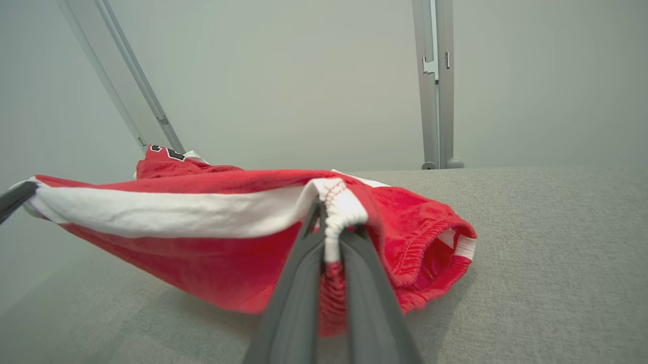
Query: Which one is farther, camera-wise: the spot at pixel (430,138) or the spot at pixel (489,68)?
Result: spot at pixel (430,138)
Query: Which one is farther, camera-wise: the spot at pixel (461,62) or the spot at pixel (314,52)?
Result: spot at pixel (314,52)
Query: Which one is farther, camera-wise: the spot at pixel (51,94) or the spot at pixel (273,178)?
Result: spot at pixel (51,94)
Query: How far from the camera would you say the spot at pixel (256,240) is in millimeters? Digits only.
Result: 131
